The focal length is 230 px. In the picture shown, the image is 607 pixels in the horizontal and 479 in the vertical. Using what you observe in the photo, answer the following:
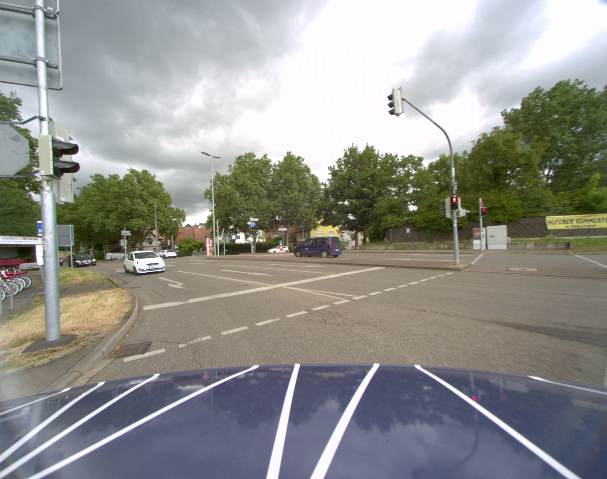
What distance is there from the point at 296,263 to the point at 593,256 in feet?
57.9

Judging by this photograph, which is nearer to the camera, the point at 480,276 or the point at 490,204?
the point at 480,276

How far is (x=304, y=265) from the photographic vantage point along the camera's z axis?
15503 mm

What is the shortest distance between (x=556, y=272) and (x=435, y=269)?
406 centimetres

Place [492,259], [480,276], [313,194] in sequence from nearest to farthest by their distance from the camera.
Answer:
[480,276]
[492,259]
[313,194]

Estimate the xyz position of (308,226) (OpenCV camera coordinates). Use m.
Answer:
(1.12, -2.76, 52.86)

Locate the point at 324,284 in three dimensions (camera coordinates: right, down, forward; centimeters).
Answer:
(80, 177, 902)

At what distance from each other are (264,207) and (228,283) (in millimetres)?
32694

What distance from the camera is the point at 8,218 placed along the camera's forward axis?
1927 centimetres

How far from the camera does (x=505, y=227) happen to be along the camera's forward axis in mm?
17980

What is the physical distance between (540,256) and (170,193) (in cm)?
6085

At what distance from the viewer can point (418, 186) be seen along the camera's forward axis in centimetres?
2614

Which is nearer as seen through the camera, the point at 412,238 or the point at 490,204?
the point at 490,204

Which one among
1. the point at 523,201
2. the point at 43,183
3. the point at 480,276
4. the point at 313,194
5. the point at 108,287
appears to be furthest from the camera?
the point at 313,194

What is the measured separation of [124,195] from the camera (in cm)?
4515

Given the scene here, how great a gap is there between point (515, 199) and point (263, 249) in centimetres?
4774

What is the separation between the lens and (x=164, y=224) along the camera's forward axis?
49.1 metres

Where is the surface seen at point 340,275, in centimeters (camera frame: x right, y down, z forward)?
(173, 171, 1119)

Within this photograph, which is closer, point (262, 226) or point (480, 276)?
point (480, 276)

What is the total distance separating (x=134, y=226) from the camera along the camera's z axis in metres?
49.5

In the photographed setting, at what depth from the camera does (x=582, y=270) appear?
31.8 feet

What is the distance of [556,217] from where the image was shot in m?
18.5

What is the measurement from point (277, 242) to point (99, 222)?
35630 millimetres
